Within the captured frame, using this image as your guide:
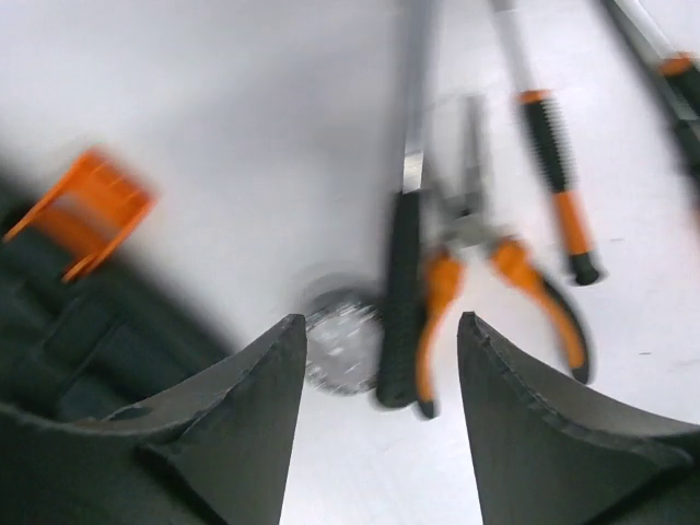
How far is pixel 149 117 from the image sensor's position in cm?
21.8

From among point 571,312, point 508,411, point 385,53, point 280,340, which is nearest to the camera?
point 508,411

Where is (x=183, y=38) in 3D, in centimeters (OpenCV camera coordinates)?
(-7.2, -9.7, 20.5)

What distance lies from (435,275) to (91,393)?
0.187 metres

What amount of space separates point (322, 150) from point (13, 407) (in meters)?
0.219

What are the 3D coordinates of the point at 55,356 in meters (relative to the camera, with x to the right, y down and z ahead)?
(-0.153, 0.048, 0.248)

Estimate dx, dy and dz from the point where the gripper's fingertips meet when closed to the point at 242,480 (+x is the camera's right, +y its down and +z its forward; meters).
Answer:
(-0.025, 0.020, -0.068)

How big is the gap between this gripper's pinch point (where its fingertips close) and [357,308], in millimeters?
79

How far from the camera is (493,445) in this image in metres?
0.096

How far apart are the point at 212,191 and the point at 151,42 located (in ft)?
0.224

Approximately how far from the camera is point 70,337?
0.243m

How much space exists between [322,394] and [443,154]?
0.151m

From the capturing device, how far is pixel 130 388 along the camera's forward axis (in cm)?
24.6

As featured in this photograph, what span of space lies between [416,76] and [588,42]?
0.250 ft

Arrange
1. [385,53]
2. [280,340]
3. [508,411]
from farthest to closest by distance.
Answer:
1. [385,53]
2. [280,340]
3. [508,411]

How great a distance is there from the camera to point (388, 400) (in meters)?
0.225

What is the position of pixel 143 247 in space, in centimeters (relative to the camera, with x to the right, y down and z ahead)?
(-10.5, -0.8, 24.1)

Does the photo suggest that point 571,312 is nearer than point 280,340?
No

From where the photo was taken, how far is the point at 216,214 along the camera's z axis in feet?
0.764

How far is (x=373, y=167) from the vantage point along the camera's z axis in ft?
0.719

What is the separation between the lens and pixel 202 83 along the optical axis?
0.211 metres

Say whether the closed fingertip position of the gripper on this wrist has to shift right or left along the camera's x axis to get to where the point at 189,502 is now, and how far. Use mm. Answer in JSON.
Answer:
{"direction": "left", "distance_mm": 27}

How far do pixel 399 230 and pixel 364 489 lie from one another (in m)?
0.180

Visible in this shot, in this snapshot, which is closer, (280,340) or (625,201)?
(280,340)

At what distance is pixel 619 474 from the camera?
0.044 metres

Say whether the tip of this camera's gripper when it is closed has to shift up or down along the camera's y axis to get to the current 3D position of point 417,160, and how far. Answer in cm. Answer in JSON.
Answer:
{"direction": "up", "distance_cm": 6.6}
